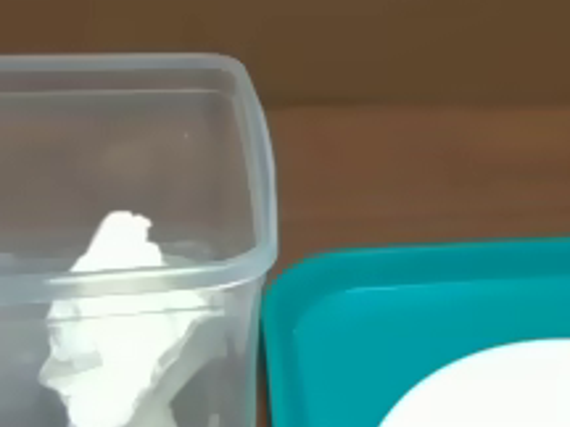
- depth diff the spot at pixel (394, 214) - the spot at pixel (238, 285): 9 in.
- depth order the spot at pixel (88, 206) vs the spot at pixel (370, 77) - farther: The spot at pixel (370, 77).
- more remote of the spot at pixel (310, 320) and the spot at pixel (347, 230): The spot at pixel (347, 230).
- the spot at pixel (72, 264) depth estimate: 17 in.
